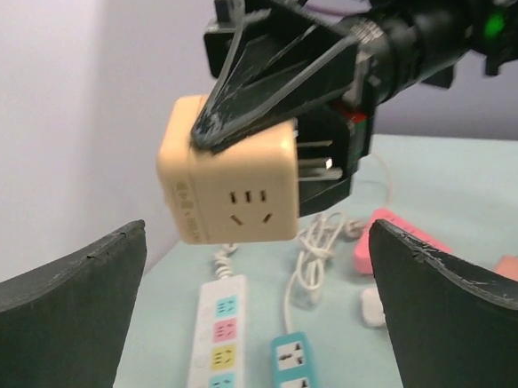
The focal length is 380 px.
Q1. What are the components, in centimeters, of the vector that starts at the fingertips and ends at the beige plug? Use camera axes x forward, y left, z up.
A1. (0.7, 1.1, 1.6)

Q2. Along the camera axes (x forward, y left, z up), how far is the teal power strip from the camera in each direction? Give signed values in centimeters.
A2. (46.1, -3.6, -23.4)

